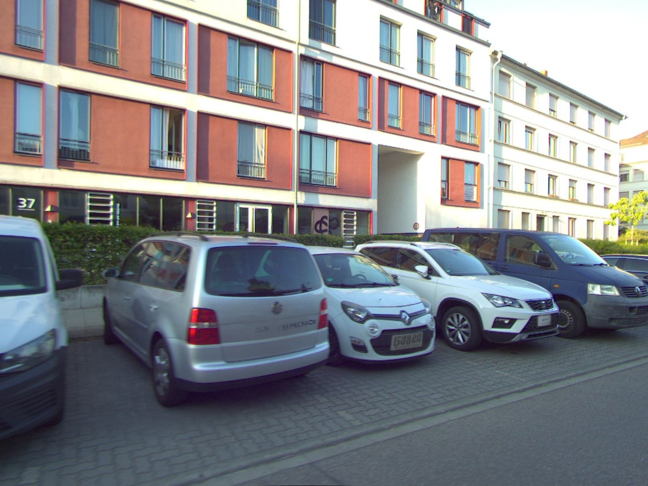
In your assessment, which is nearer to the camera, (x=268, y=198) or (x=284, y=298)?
(x=284, y=298)

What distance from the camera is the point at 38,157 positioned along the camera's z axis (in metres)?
13.4

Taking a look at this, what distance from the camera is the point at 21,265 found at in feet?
14.8

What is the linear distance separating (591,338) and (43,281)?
317 inches

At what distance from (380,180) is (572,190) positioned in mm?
19335

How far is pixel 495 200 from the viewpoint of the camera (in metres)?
27.3

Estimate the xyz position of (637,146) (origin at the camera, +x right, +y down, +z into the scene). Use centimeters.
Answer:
(4536, -1342, 5953)

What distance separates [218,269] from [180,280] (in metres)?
0.34

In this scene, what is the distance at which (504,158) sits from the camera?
92.2 ft

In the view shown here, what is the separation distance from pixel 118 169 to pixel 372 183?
1232 centimetres

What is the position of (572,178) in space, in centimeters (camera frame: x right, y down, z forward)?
(2090, -519, 3444)

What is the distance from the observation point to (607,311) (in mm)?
6906

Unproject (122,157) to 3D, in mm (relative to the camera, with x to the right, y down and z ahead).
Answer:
(-7660, -3128, 14886)

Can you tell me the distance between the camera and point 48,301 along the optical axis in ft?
11.4

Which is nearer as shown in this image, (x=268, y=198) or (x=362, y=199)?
(x=268, y=198)

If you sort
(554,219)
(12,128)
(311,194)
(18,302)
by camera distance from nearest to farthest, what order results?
(18,302) → (12,128) → (311,194) → (554,219)

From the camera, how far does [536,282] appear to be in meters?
6.65

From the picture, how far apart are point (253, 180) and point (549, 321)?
1390cm

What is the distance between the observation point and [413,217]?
24.0 m

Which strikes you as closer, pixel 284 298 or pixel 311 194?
pixel 284 298

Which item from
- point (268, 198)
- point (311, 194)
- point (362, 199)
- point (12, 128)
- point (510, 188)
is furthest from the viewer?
point (510, 188)

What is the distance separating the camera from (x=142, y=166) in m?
15.3

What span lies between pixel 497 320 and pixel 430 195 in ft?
61.8
